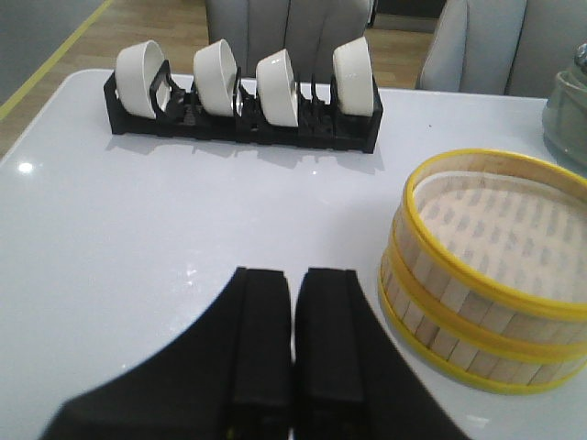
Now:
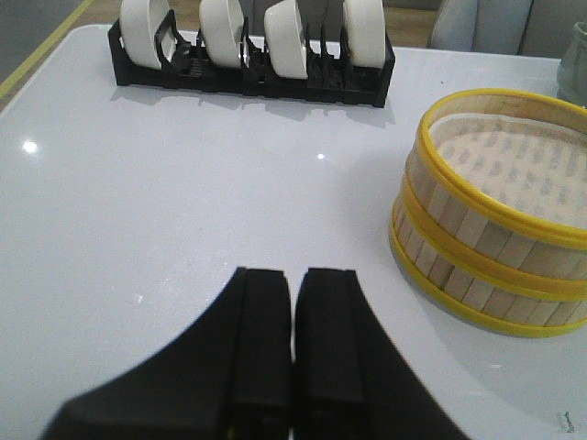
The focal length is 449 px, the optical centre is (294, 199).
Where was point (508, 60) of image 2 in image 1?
[495, 100]
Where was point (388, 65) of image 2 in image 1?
[376, 115]
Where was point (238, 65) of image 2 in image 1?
[230, 114]
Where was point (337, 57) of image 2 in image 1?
[327, 102]
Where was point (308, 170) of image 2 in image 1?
[299, 220]
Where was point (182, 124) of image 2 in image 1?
[176, 174]
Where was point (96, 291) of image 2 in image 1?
[90, 355]
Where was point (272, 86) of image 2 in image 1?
[265, 134]
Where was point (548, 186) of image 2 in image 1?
[530, 246]
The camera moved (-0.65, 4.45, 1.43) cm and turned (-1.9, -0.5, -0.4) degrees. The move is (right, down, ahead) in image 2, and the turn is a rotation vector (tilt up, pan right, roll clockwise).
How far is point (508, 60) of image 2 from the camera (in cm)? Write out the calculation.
In image 1: (495, 100)
Lens distortion: small
Without the rotation = (495, 100) rotated by (1.9, 0.5, 0.4) degrees = (502, 85)
Parallax in y = 85 − 60 = 25 px
Pixels from centre = 85 − 199 = -114 px
Depth = (focal length × move down − pixels from centre × move ahead) / parallax = (449 × 4.45 − (-114) × 1.43) / 25 = (1998.05 − (-163.02)) / 25 = 2161.07 / 25 = 86.4 cm
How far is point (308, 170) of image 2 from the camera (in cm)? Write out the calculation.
In image 1: (299, 220)
Lens distortion: small
Without the rotation = (299, 220) rotated by (1.9, 0.5, 0.4) degrees = (303, 205)
Parallax in y = 205 − 170 = 35 px
Pixels from centre = 205 − 199 = 6 px
Depth = (focal length × move down − pixels from centre × move ahead) / parallax = (449 × 4.45 − 6 × 1.43) / 35 = (1998.05 − 8.58) / 35 = 1989.47 / 35 = 56.8 cm
